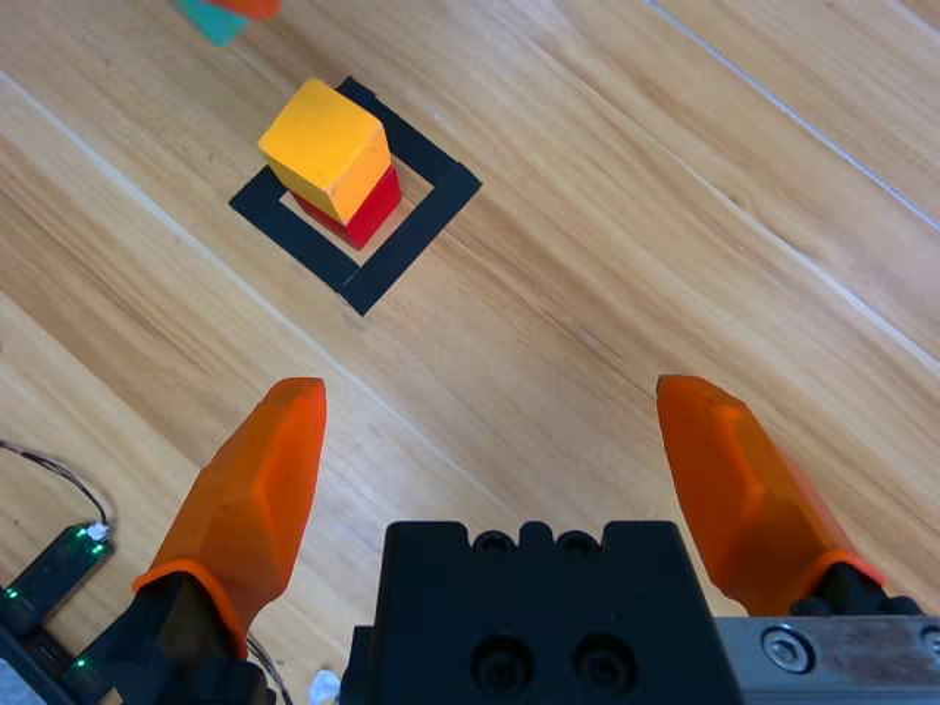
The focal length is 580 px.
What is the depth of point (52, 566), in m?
0.289
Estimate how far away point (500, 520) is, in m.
0.309
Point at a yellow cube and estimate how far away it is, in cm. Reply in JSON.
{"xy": [325, 146], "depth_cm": 24.8}
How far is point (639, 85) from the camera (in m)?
0.339
